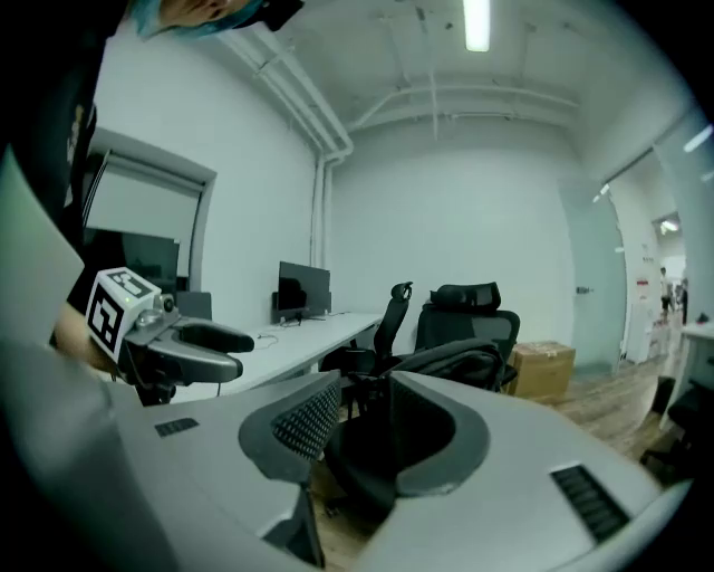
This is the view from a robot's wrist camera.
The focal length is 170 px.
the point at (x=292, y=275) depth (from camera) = 1.22 m
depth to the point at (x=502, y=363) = 0.31 m
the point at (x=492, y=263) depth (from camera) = 1.57 m
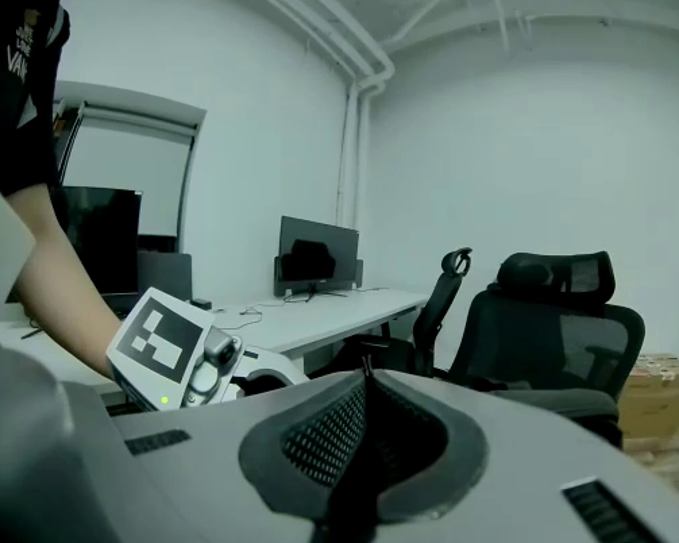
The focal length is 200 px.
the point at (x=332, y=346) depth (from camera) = 1.73 m
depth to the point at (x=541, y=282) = 0.44 m
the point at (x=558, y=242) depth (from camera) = 0.93 m
